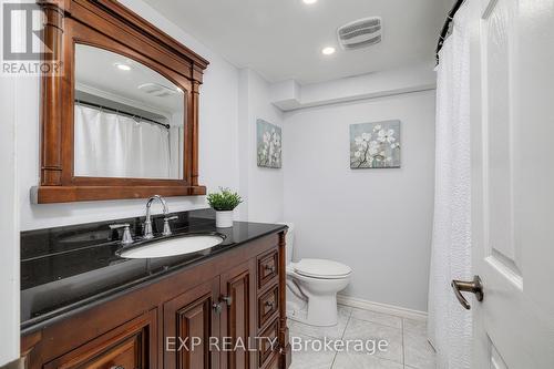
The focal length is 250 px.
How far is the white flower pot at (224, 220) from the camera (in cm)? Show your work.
Edges: (215, 219), (233, 219)
Physical span ≈ 11.6 cm
Span in the image = 233 - 215 = 18 px
Depth = focal length · physical span / span in the image = 250 · 11.6 / 18 = 161.1 cm
